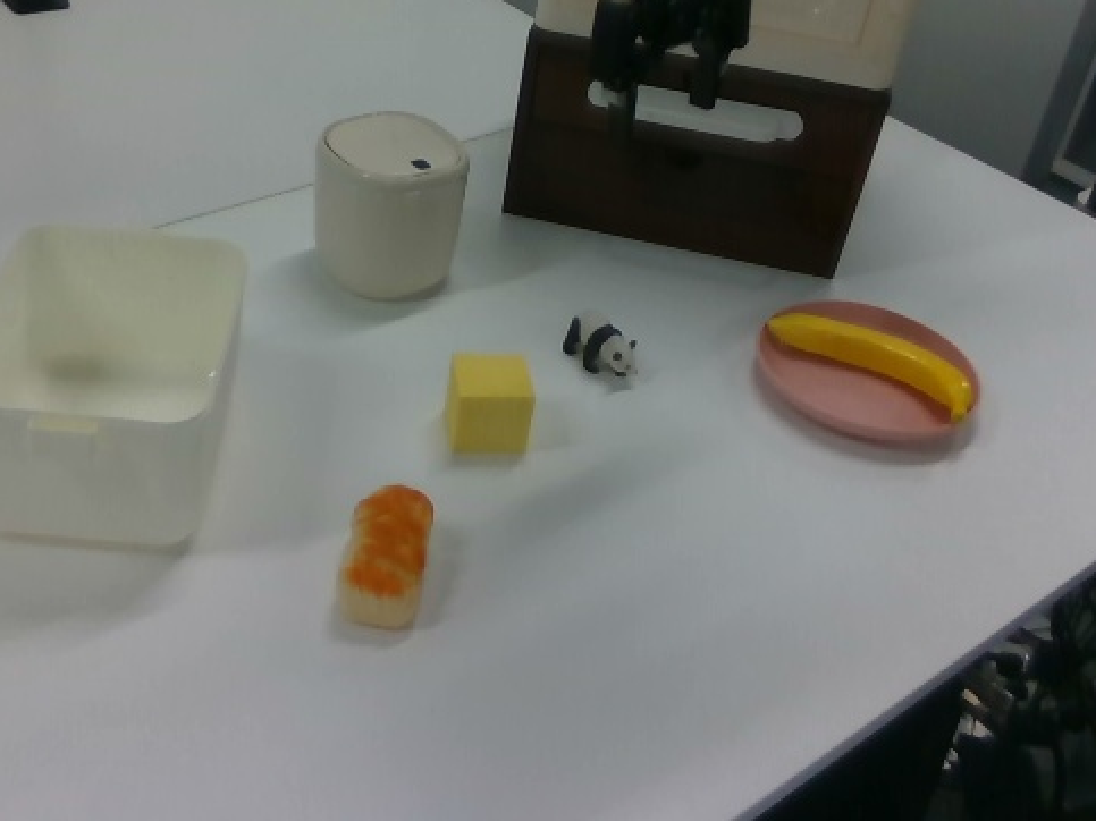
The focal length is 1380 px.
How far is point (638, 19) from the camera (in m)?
1.005
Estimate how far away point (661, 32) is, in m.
0.996
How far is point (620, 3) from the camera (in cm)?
97.4
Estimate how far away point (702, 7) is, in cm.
100.8
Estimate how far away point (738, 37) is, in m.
1.059
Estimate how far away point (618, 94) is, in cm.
101.1
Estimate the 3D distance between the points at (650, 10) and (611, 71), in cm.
5.2
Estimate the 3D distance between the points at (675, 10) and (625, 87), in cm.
6.5
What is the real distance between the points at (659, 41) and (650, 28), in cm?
1.2
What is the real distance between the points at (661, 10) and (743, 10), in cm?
9.3
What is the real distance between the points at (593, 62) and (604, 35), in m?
0.023
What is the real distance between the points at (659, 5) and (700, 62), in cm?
9.9
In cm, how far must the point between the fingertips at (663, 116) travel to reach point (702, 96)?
4.3
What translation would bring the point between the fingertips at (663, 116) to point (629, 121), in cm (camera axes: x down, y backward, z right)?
0.8, 4.0, -3.2
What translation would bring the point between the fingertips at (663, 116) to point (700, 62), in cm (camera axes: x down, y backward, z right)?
-4.4, -1.2, 3.0
